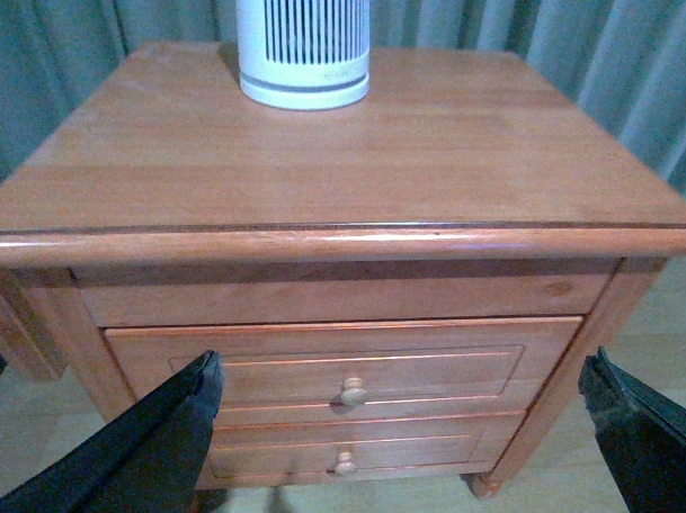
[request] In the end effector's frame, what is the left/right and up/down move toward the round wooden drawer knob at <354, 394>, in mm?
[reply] left: 13 / down: 207
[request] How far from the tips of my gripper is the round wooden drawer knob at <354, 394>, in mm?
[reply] 289
